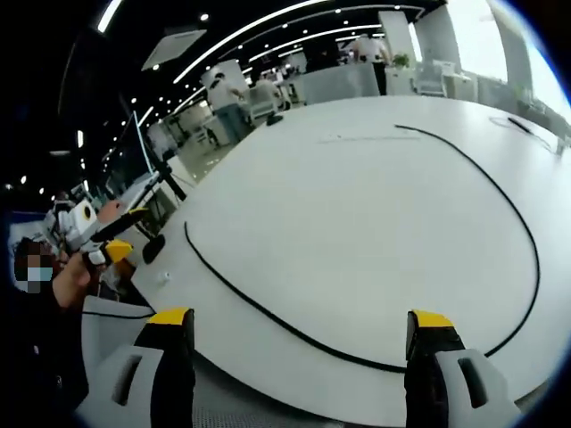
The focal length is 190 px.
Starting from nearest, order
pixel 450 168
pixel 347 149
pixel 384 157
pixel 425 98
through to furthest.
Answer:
1. pixel 450 168
2. pixel 384 157
3. pixel 347 149
4. pixel 425 98

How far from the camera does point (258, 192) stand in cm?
44.6

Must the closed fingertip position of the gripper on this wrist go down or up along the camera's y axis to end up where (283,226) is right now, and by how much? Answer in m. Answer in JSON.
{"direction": "up", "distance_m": 0.052}

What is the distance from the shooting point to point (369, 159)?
1.284 ft

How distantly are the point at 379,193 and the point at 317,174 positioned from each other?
0.156 metres

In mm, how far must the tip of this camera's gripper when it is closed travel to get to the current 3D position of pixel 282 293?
122

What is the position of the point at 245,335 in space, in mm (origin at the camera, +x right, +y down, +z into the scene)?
(-62, 151, 211)

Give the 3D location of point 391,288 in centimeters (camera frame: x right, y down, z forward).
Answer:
(11.7, 8.0, 19.3)

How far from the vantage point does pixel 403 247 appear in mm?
223

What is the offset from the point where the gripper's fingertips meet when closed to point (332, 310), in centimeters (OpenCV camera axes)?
(4.3, 4.4, 7.7)

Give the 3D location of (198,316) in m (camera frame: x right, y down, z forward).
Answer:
(-0.153, 0.156, 0.251)

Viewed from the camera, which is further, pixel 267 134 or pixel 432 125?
pixel 267 134

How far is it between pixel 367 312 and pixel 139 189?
2.224ft

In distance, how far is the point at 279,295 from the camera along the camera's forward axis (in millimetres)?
240

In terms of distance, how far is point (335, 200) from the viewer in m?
0.334

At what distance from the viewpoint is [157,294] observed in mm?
318

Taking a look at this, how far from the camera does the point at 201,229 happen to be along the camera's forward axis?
1.391 ft

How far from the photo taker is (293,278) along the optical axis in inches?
9.93

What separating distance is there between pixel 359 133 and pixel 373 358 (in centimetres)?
55.5

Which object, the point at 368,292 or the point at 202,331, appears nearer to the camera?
the point at 368,292

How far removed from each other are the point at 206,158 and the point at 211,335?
3.974m

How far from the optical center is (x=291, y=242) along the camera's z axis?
299 millimetres

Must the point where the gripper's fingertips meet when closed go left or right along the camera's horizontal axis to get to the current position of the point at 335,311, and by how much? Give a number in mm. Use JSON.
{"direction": "right", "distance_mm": 45}

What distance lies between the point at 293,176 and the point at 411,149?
0.985ft

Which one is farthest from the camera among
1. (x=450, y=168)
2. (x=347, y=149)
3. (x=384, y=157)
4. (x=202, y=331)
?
(x=347, y=149)

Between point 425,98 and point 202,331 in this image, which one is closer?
point 202,331

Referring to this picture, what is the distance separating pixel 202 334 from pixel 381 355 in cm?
24.4
